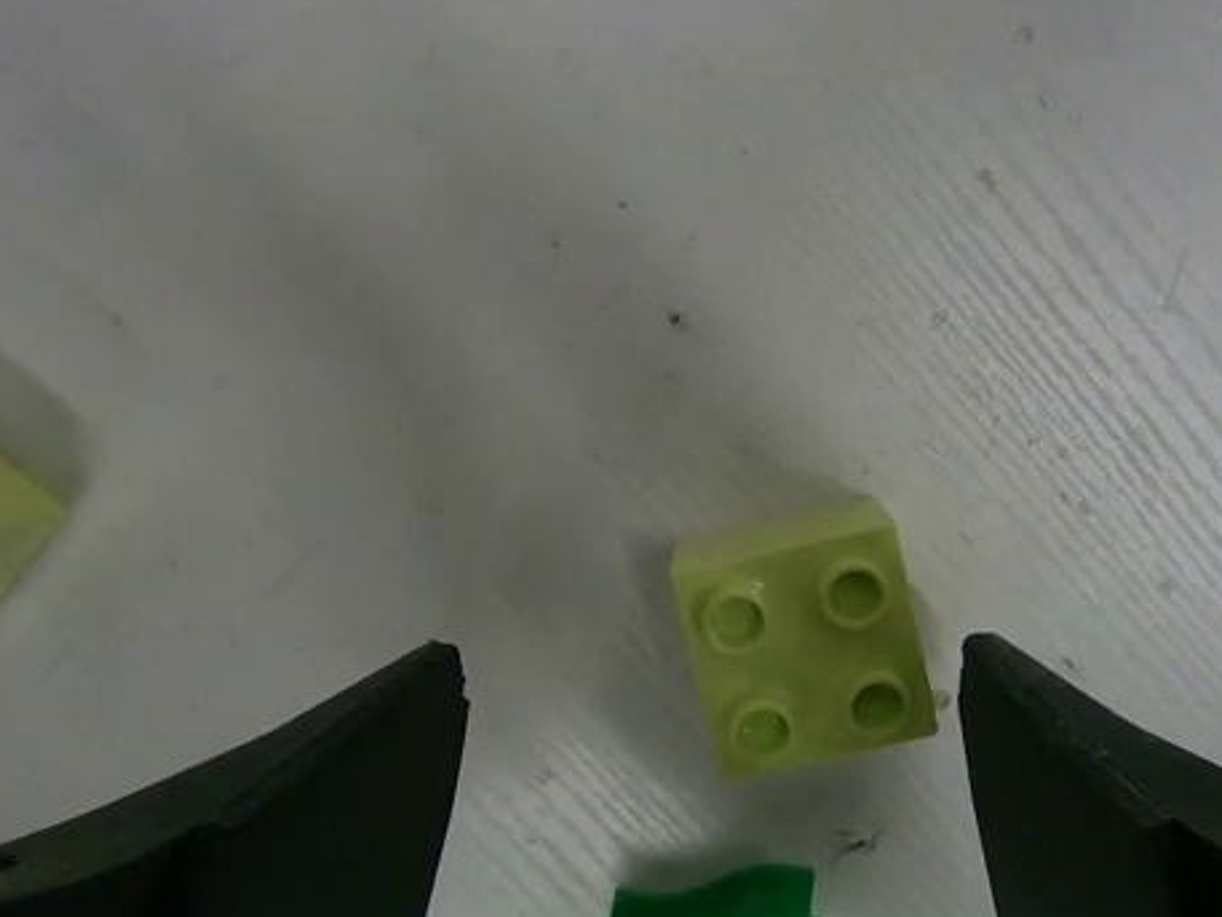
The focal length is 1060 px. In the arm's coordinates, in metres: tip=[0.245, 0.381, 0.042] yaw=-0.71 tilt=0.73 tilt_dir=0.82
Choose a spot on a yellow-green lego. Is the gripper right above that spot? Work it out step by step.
Yellow-green lego: pixel (800, 632)
Where the gripper would land: (711, 663)
Gap right in the picture ≈ 0.012 m
Gap up in the picture ≈ 0.005 m
Picture right, in the arm's axes = (cos(yaw), sin(yaw)) = (cos(-0.71), sin(-0.71)) = (0.758, -0.652)
Picture up, in the arm's axes = (-sin(yaw), cos(yaw)) = (0.652, 0.758)
Move = gap right × picture right + gap up × picture up = 0.012 × (0.758, -0.652) + 0.005 × (0.652, 0.758) = (0.012, -0.004) m
Target = tip + move = (0.245, 0.381) + (0.012, -0.004) = (0.257, 0.377) m
Distance to move = √(0.012² + (-0.004)²) = 0.013 m
Lined up (within 0.02 m)? 0.013 < 0.02, so yes
